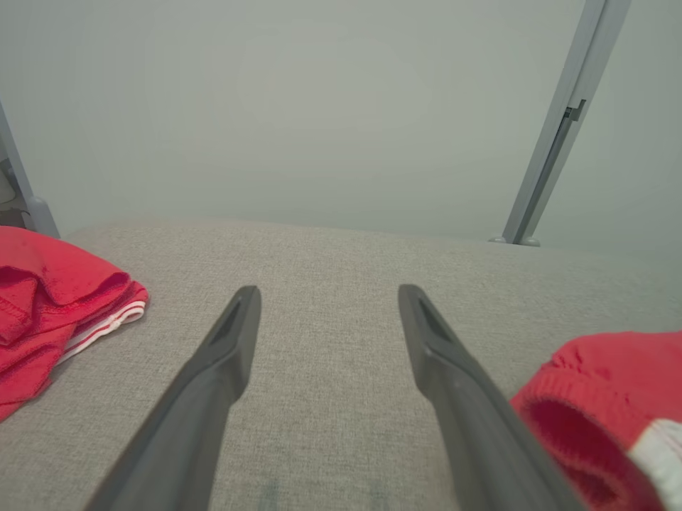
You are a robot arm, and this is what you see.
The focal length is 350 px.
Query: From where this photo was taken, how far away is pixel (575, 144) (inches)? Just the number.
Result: 24.7
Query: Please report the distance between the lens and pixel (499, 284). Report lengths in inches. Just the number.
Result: 12.4
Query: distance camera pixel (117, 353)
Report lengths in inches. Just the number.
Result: 8.4
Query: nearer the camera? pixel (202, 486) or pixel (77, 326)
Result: pixel (202, 486)
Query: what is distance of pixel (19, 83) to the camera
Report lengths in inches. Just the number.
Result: 23.4
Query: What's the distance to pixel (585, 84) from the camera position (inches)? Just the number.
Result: 22.8
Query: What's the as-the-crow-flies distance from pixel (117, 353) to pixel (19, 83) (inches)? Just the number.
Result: 26.7
